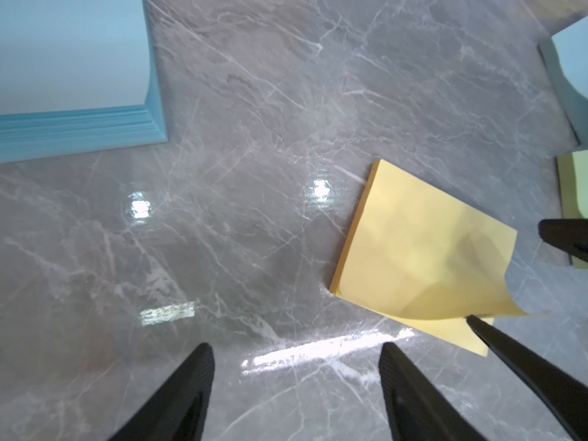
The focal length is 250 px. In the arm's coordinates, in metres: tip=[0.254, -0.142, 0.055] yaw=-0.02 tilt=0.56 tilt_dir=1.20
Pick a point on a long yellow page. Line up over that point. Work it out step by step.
Long yellow page: pixel (427, 254)
Going straight down, the gripper lands at: (282, 317)
Offset right in the picture ≈ 0.085 m
Offset up in the picture ≈ 0.031 m
Picture right, in the arm's axes = (cos(yaw), sin(yaw)) = (cos(-0.02), sin(-0.02)) = (1.000, -0.020)
Picture up, in the arm's axes = (-sin(yaw), cos(yaw)) = (0.020, 1.000)
Move = offset right * picture right + offset up * picture up = 0.085 * (1.000, -0.020) + 0.031 * (0.020, 1.000) = (0.086, 0.029) m
Target = tip + move = (0.254, -0.142) + (0.086, 0.029) = (0.340, -0.113) m
Length of the move = sqrt(0.086^2 + 0.029^2) = 0.091 m
Lined up to begin with (within 0.02 m)? 0.091 >= 0.02, so no
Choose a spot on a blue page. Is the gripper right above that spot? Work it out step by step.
Blue page: pixel (60, 56)
Going straight down, the gripper lands at: (282, 317)
Offset right in the picture ≈ -0.104 m
Offset up in the picture ≈ 0.121 m
Picture right, in the arm's axes = (cos(yaw), sin(yaw)) = (cos(-0.02), sin(-0.02)) = (1.000, -0.020)
Picture up, in the arm's axes = (-sin(yaw), cos(yaw)) = (0.020, 1.000)
Move = offset right * picture right + offset up * picture up = -0.104 * (1.000, -0.020) + 0.121 * (0.020, 1.000) = (-0.102, 0.123) m
Target = tip + move = (0.254, -0.142) + (-0.102, 0.123) = (0.152, -0.019) m
Length of the move = sqrt((-0.102)^2 + 0.123^2) = 0.160 m
Lined up (within 0.02 m)? 0.160 >= 0.02, so no
